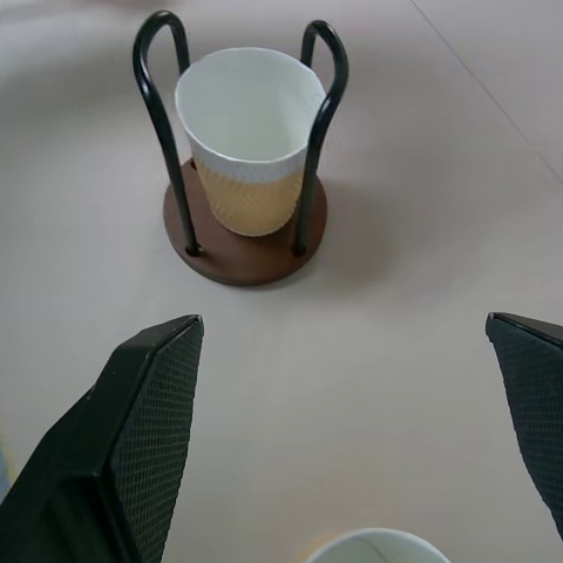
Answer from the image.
What would a ruler say the tan paper cup at (249, 102) is, lengthwise?
=> 95 mm
